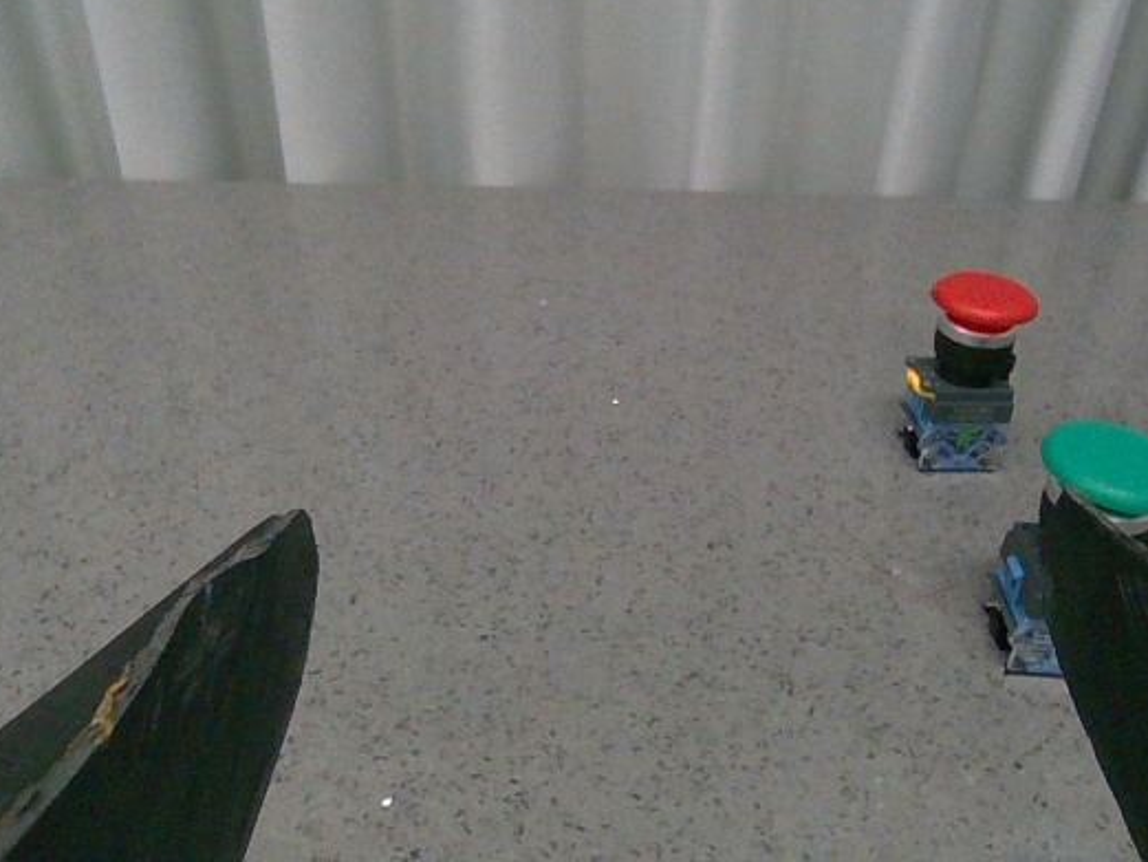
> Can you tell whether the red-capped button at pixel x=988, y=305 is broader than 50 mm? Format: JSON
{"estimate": false}
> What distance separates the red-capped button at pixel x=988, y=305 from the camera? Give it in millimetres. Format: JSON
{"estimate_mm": 330}
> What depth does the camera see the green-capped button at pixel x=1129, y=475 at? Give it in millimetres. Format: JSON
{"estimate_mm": 240}
